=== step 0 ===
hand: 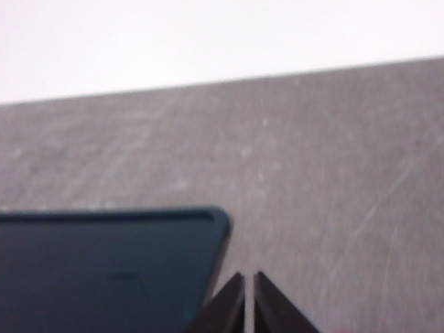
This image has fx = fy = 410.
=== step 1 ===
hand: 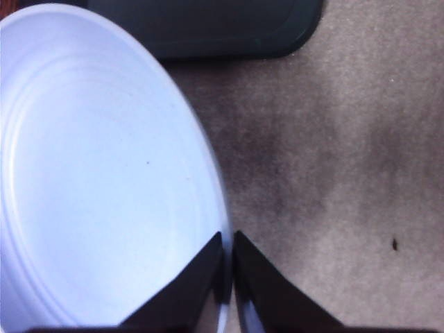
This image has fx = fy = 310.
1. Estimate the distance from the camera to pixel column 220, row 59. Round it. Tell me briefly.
Roughly 8in.
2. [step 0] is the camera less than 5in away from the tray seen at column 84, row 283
no
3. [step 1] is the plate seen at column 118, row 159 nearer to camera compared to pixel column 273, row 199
yes
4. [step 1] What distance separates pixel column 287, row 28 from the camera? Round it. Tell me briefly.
Around 7in.
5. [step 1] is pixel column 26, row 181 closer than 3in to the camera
no
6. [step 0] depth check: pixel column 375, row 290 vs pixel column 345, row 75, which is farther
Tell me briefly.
Pixel column 345, row 75, by depth.
